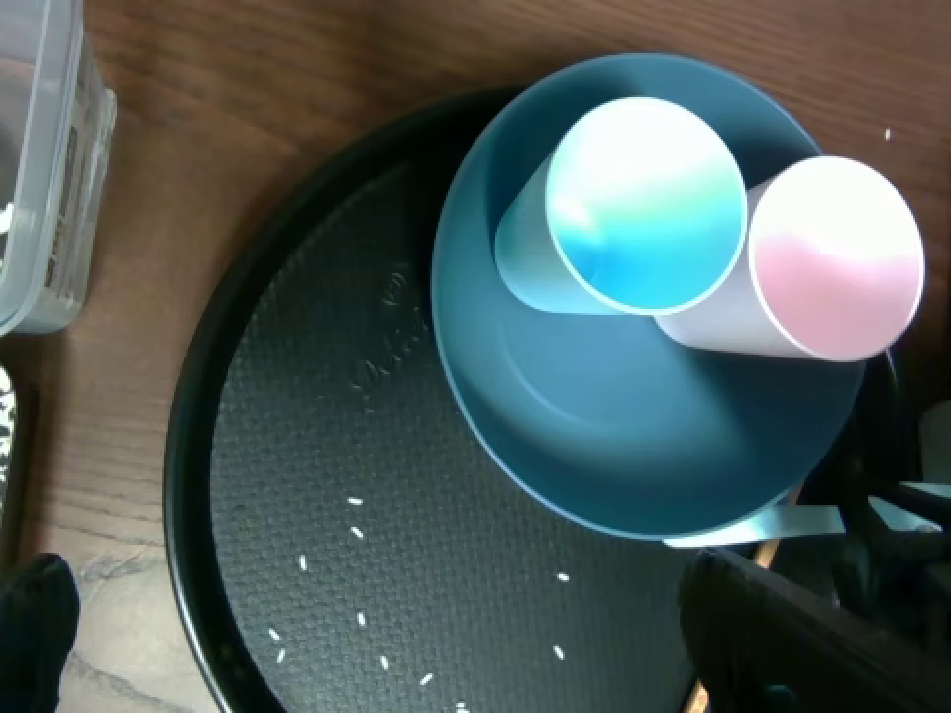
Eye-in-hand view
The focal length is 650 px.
One statement says the light-blue cup located at (621, 234) is right of the image centre; another says it is left. Which should be accepted, the first or the second?
Options: the first | the second
the first
If x runs from the photo's left edge rightward, is the pink cup located at (819, 296)'s x minus the light-blue cup located at (621, 234)'s x negative?
Options: no | yes
no
